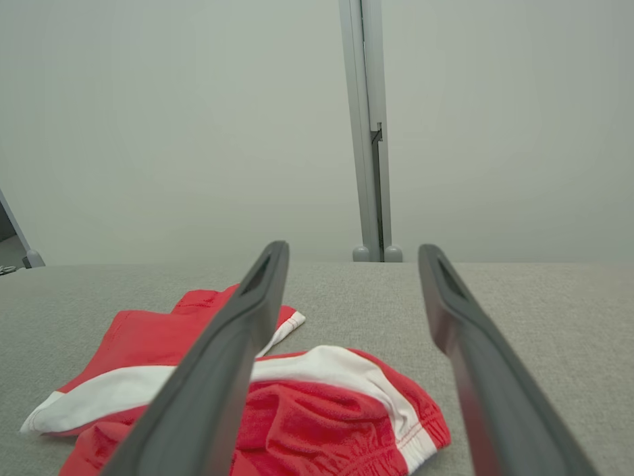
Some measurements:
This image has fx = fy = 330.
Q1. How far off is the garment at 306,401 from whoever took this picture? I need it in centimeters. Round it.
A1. About 18 cm.

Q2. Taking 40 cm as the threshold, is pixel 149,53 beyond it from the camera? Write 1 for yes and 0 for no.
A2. 1

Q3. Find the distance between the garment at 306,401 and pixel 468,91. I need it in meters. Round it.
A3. About 0.54 m.

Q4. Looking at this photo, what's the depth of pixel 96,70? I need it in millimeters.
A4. About 703 mm.

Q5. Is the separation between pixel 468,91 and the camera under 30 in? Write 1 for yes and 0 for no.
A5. 1

